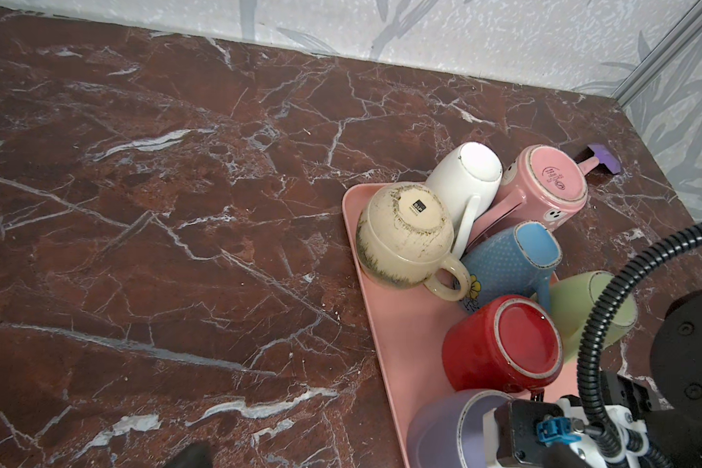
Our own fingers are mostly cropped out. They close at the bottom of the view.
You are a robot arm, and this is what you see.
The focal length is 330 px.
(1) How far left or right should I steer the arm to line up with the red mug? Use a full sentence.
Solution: I need to move sideways to line up with the red mug, and the move is 10.9 cm right.
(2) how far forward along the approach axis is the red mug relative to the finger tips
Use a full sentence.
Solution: Ignoring sideways offset, the red mug is ahead of the fingertips along the tool axis by 16.9 cm.
